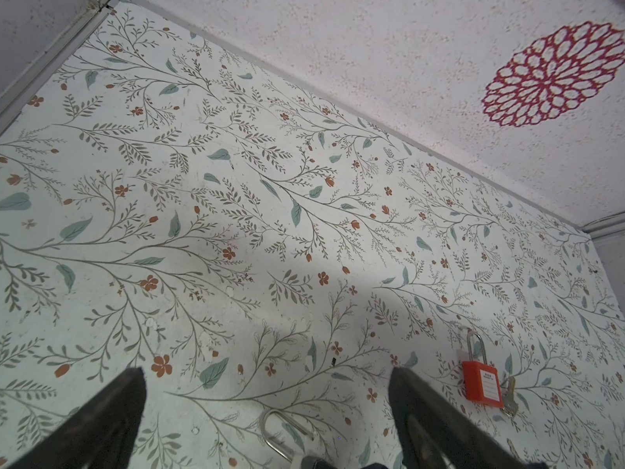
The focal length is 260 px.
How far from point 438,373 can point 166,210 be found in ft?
1.32

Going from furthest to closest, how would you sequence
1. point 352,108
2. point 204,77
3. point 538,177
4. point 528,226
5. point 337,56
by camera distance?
point 538,177
point 528,226
point 352,108
point 337,56
point 204,77

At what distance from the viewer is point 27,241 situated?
0.20 metres

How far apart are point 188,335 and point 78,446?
211mm

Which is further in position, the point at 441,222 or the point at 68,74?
the point at 441,222

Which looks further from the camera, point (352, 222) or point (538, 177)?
point (538, 177)

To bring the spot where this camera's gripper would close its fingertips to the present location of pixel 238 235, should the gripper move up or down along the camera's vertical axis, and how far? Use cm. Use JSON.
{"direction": "up", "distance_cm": 4.9}

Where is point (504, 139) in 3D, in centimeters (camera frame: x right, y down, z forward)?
(39.0, -18.6, 62.6)

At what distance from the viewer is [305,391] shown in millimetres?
288

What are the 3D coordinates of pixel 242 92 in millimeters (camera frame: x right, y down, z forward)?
(-116, -216, 411)

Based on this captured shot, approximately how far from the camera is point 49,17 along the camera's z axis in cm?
31.3

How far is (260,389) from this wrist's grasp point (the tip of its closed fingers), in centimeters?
20.3

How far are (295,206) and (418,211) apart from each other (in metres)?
0.24

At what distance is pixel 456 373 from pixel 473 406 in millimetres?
39

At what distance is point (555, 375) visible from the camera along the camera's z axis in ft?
1.63

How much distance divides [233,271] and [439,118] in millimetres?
524

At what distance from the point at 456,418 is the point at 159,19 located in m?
0.56

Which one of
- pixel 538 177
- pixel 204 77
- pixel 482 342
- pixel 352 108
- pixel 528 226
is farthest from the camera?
pixel 538 177

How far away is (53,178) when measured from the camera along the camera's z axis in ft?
0.77

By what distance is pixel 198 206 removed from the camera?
0.993 feet

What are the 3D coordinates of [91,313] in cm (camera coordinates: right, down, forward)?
(-20.6, 6.9, 21.3)

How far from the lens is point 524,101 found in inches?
21.86

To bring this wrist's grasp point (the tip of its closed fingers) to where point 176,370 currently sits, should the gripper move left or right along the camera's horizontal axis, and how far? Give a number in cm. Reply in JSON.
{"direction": "left", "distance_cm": 11.3}

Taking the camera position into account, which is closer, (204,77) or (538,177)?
(204,77)

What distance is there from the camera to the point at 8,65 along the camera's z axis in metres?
0.27

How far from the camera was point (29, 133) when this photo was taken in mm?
236

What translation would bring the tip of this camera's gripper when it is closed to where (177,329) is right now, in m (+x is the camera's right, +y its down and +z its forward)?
(-0.119, 0.040, 0.153)
